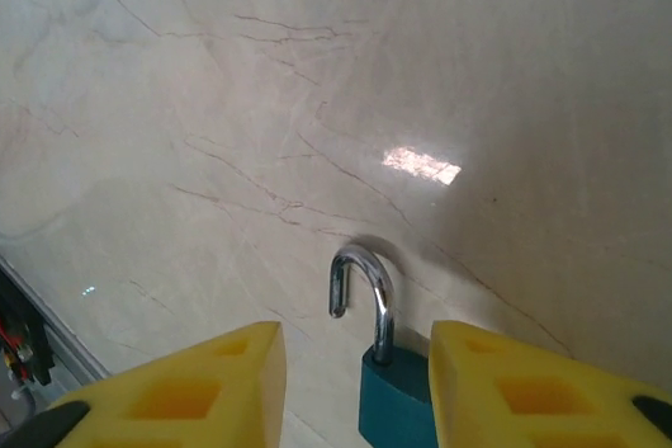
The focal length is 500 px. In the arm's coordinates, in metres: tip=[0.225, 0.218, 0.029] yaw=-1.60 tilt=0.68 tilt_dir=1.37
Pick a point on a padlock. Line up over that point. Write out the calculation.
Padlock: at (397, 424)
Going straight down, the gripper lands at: (416, 293)
Offset right in the image ≈ 0.004 m
Offset up in the image ≈ -0.025 m
Image right, in the arm's axes = (cos(yaw), sin(yaw)) = (cos(-1.60), sin(-1.60)) = (-0.029, -1.000)
Image up, in the arm's axes = (-sin(yaw), cos(yaw)) = (1.000, -0.029)
Move = offset right × image right + offset up × image up = 0.004 × (-0.029, -1.000) + (-0.025) × (1.000, -0.029) = (-0.025, -0.003) m
New position = tip + move = (0.225, 0.218) + (-0.025, -0.003) = (0.200, 0.215) m
Distance to move = √((-0.025)² + (-0.003)²) = 0.025 m
Lined up already (within 0.02 m)? 0.025 ≥ 0.02, so no
